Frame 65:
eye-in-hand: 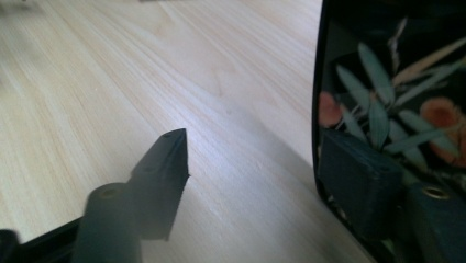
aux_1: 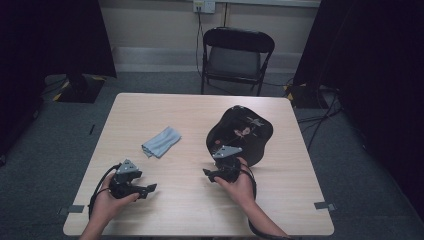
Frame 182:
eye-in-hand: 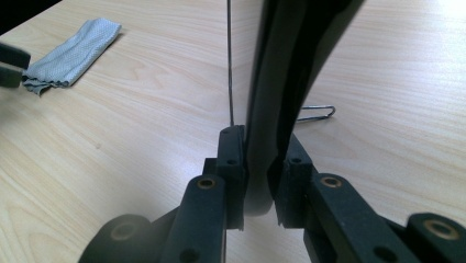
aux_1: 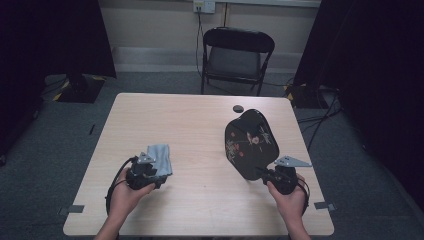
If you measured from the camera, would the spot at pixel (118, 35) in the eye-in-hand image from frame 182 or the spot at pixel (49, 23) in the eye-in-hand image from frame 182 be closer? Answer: The spot at pixel (118, 35) in the eye-in-hand image from frame 182.
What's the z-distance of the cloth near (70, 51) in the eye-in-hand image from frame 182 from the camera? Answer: 13.1 inches.
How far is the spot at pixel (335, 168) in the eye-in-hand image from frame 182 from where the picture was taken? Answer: 6.7 inches.
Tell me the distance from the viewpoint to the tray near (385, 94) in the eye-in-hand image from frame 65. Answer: 3.5 inches.
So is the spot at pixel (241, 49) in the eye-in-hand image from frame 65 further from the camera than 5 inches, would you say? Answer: Yep.
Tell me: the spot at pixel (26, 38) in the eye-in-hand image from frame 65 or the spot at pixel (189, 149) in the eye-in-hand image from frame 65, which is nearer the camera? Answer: The spot at pixel (189, 149) in the eye-in-hand image from frame 65.
